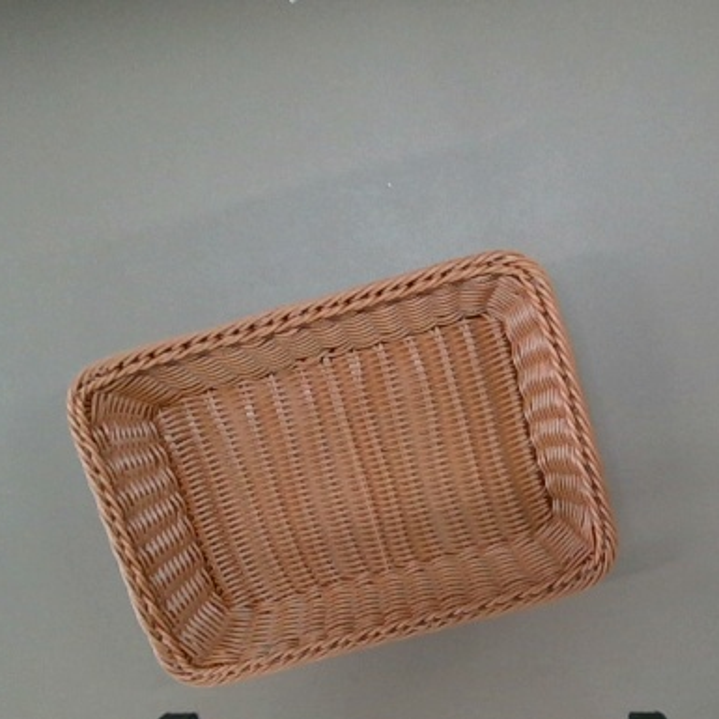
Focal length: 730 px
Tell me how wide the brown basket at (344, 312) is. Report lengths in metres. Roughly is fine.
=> Approximately 0.24 metres.
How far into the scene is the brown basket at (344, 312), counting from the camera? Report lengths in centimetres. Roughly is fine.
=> The camera is 48 centimetres from the brown basket at (344, 312).
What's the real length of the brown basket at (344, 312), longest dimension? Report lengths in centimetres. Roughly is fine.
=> Best guess, 34 centimetres.
